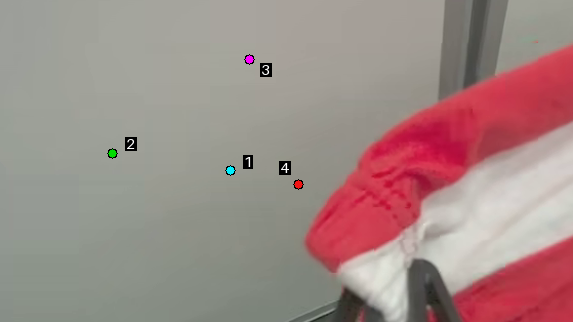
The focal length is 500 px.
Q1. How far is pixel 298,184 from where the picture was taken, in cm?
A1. Its depth is about 47.2 centimetres.

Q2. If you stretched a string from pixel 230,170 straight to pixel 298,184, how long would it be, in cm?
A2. Somewhere around 6.5 centimetres.

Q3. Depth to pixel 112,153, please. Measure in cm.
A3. Its depth is about 39.0 centimetres.

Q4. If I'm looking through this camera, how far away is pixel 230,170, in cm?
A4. 43.9 centimetres from the camera.

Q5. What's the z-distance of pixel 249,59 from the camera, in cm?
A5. It's roughly 38.7 centimetres from the lens.

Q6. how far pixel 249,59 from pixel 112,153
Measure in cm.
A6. roughly 11.6 centimetres

